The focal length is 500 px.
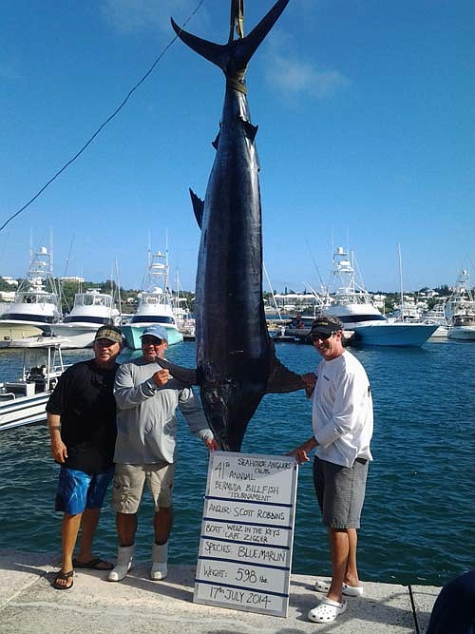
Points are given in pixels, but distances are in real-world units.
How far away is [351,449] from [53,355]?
10329mm

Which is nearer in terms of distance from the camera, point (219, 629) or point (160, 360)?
point (219, 629)

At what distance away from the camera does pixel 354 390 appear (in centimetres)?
232

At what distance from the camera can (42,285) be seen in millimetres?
33844

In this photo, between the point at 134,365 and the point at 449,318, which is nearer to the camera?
the point at 134,365

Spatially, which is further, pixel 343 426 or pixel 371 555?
pixel 371 555

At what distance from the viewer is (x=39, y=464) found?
799 cm

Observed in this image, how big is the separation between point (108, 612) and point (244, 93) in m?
2.67

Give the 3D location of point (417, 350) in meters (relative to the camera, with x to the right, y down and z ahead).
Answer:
(11.80, 2.18, 33.06)

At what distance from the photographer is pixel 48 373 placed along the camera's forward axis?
11164 mm

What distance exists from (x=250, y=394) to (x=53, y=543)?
372 cm

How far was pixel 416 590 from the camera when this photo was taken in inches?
98.0

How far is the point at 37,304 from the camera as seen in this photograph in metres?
31.4

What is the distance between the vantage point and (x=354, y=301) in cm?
3956

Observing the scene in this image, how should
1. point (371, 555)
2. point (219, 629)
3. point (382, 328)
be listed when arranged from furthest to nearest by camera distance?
point (382, 328)
point (371, 555)
point (219, 629)

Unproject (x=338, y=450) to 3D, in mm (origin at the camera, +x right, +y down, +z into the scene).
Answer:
(468, 616, 2336)

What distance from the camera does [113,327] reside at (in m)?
2.79

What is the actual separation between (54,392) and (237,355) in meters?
0.99

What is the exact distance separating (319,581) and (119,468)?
1.19 m

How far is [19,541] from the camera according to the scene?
203 inches

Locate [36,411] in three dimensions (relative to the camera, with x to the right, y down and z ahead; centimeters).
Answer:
(-407, 190, 1022)

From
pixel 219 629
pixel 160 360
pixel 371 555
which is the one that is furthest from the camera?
pixel 371 555

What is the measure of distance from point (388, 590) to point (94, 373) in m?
1.87
